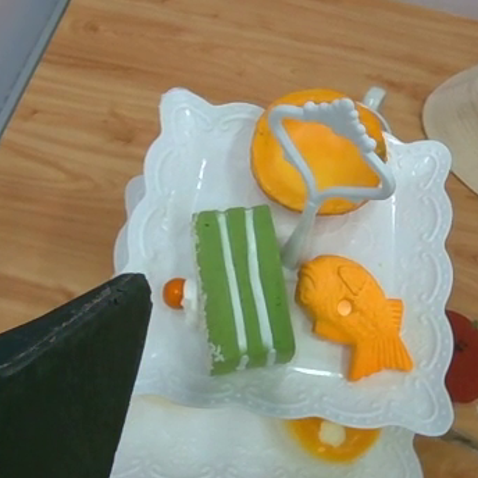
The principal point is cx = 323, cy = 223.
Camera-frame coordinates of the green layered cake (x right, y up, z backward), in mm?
(-33, -19, -240)
